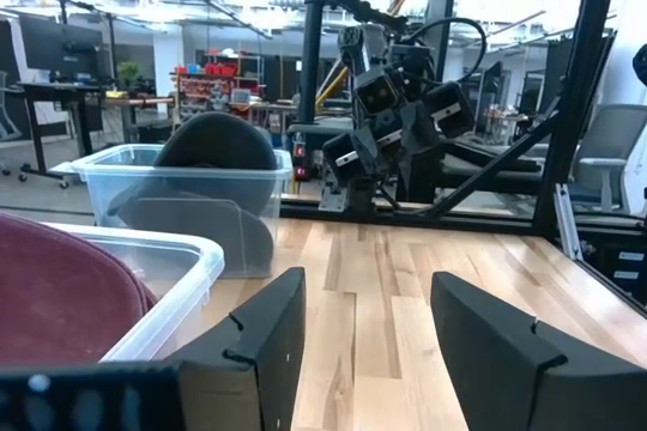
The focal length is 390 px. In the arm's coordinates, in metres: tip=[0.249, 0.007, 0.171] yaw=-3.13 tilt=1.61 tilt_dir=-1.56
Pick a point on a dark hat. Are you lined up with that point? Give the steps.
Dark hat: pixel (49, 298)
Spot straight below the gripper: below the picture
Error right in the picture ≈ -0.188 m
Error up in the picture ≈ 0.116 m
Picture right, in the arm's axes = (cos(yaw), sin(yaw)) = (cos(-3.13), sin(-3.13)) = (-1.000, -0.012)
Picture up, in the arm's axes = (-sin(yaw), cos(yaw)) = (0.012, -1.000)
Move = error right × picture right + error up × picture up = -0.188 × (-1.000, -0.012) + 0.116 × (0.012, -1.000) = (0.189, -0.114) m
Target = tip + move = (0.249, 0.007) + (0.189, -0.114) = (0.438, -0.107) m
Length of the move = √(0.189² + (-0.114)²) = 0.221 m
Lined up (within 0.02 m)? 0.221 ≥ 0.02, so no
